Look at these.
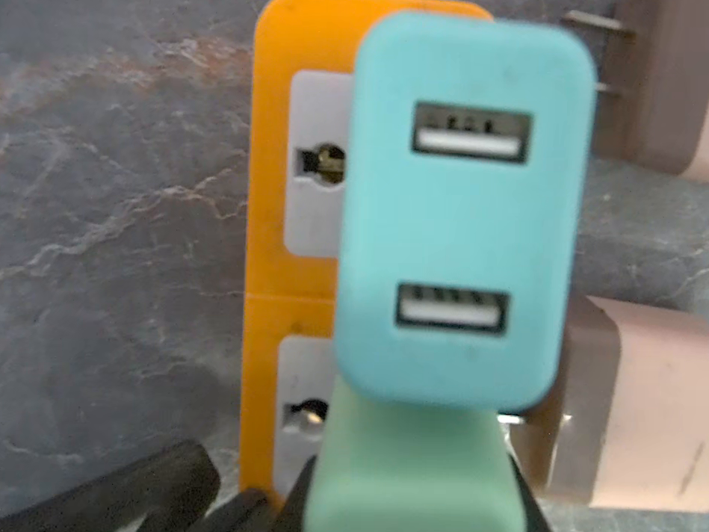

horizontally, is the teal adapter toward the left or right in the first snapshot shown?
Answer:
right
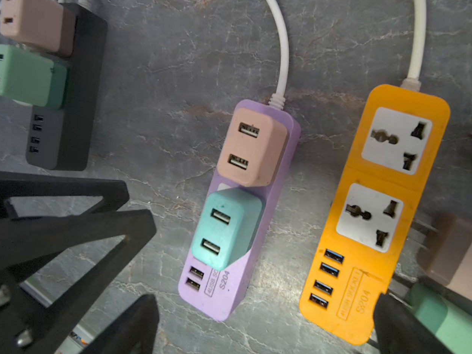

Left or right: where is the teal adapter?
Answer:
left
